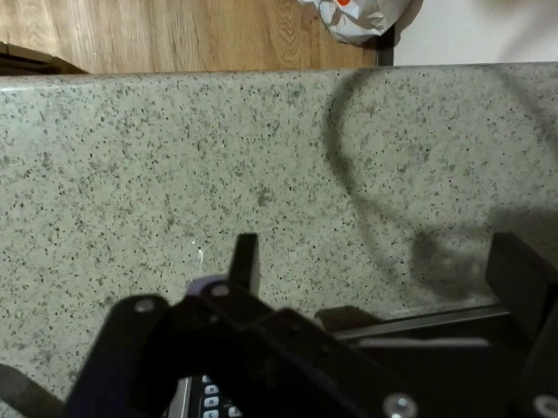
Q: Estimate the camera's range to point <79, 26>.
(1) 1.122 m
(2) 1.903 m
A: 1
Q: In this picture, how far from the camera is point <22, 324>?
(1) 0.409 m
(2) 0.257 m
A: 1
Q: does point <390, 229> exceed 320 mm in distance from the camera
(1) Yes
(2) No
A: 1
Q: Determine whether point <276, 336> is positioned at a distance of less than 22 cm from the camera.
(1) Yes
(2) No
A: 1
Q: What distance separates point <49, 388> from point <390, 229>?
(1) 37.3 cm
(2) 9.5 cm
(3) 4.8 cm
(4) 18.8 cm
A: 1
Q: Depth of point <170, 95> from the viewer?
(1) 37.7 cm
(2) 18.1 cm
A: 1
